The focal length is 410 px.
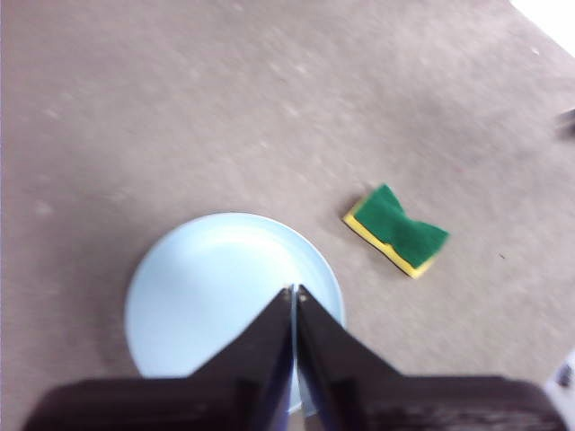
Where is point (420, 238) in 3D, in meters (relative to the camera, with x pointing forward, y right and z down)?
(0.453, 0.140, 0.025)

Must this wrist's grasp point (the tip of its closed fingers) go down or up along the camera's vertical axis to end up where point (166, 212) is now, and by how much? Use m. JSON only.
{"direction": "up", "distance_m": 0.031}

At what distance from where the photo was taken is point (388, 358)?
41.9 cm

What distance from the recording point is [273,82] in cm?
58.8

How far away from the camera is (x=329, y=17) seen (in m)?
0.694

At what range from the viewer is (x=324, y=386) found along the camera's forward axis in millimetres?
76

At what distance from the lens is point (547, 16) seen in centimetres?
85.6

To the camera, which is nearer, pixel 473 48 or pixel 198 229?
pixel 198 229

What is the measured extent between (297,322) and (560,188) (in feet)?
2.077

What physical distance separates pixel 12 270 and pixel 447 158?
541 millimetres

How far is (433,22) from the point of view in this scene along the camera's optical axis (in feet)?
2.480

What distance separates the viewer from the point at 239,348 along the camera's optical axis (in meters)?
0.089

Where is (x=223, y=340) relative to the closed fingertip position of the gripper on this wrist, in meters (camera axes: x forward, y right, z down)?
(0.256, -0.068, 0.092)

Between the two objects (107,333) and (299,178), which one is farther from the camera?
(299,178)

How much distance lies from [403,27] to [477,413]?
0.784 metres

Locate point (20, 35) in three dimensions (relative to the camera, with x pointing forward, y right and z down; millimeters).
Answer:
(529, -356, -235)

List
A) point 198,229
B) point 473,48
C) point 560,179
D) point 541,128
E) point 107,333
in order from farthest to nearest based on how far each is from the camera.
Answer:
point 473,48 > point 541,128 > point 560,179 > point 198,229 > point 107,333

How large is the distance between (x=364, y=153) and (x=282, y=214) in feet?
0.519

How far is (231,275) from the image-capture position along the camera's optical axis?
1.380ft

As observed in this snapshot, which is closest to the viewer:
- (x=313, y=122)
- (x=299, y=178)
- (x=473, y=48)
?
(x=299, y=178)

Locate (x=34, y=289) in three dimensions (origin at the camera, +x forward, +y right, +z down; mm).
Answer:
(380, -241, 68)

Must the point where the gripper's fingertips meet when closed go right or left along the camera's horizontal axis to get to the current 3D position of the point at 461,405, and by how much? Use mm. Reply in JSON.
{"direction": "right", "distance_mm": 21}

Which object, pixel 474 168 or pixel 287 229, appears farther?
pixel 474 168

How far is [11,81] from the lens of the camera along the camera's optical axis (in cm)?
49.1

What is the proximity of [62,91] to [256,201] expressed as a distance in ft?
0.901

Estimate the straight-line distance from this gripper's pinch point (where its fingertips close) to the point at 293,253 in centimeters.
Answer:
30.9

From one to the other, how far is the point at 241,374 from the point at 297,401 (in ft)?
1.051
